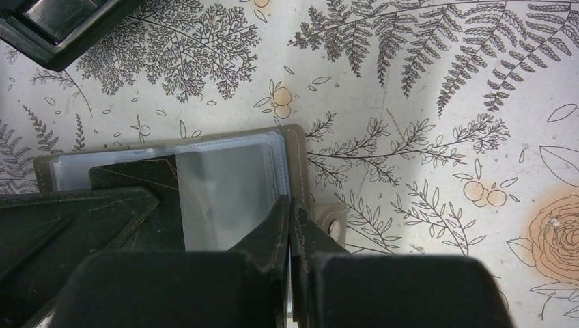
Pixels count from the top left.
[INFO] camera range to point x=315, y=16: 15.0cm.
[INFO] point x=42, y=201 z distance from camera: 13.1cm.
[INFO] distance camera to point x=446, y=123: 14.0cm.
